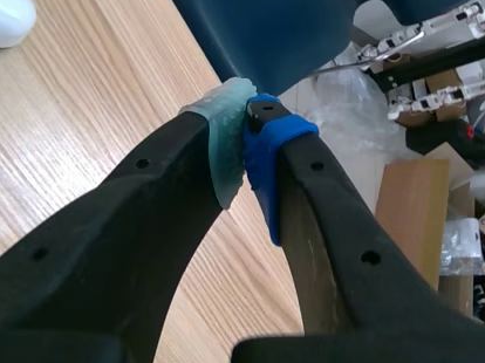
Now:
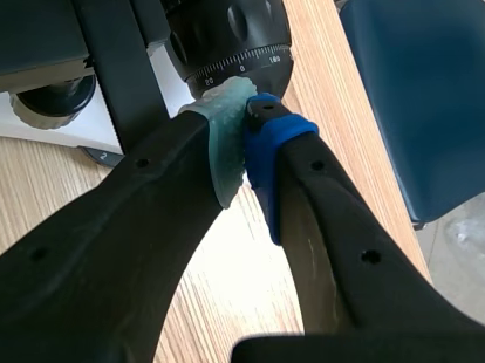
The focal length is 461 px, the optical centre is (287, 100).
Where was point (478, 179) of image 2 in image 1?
[310, 59]
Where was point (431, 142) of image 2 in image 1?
[261, 31]
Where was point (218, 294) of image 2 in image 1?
[26, 148]
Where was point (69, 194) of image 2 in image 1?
out of view
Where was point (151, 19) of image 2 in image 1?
out of view
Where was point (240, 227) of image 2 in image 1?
[37, 88]
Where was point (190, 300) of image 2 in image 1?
out of view
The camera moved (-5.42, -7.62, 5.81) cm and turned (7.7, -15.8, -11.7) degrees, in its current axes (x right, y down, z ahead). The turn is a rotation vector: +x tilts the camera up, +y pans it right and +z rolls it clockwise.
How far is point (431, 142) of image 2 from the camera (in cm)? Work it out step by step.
Match in image 1: (261, 31)
Lens distortion: small
With the camera's turn undone = (261, 31) rotated by (-7.7, 15.8, 11.7) degrees = (397, 102)
Shift in y = 102 - 142 = -40 px
Pixels from centre = 102 - 100 = 2 px
Depth = (focal length * move down - pixels from centre * move ahead) / shift = (461 * (-7.62) - 2 * 5.81) / (-40) = (-3512.82 - 11.62) / (-40) = -3524.44 / (-40) = 88.1 cm
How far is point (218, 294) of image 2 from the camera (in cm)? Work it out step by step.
Match in image 1: (26, 148)
Lens distortion: small
With the camera's turn undone = (26, 148) rotated by (-7.7, 15.8, 11.7) degrees = (162, 166)
Shift in y = 166 - 294 = -128 px
Pixels from centre = 166 - 100 = 66 px
Depth = (focal length * move down - pixels from centre * move ahead) / shift = (461 * (-7.62) - 66 * 5.81) / (-128) = (-3512.82 - 383.46) / (-128) = -3896.28 / (-128) = 30.4 cm
